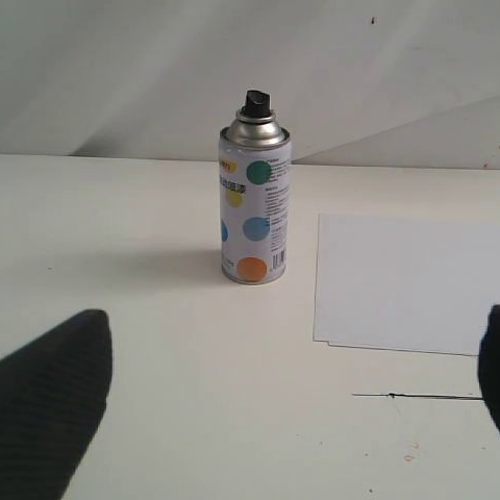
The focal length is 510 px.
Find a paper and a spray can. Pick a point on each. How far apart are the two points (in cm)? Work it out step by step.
Paper: pixel (463, 280), depth ≈ 47.9 cm
Spray can: pixel (255, 199), depth ≈ 42.0 cm
Gap across the image ≈ 20.2 cm
Depth gap = 47.9 - 42.0 = 5.9 cm
Total distance = sqrt(gap across the image^2 + depth gap^2) = sqrt(20.2^2 + 5.9^2) = 21.0 cm
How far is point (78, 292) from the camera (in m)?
0.44
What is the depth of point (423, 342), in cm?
40.4
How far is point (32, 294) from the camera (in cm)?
43.6
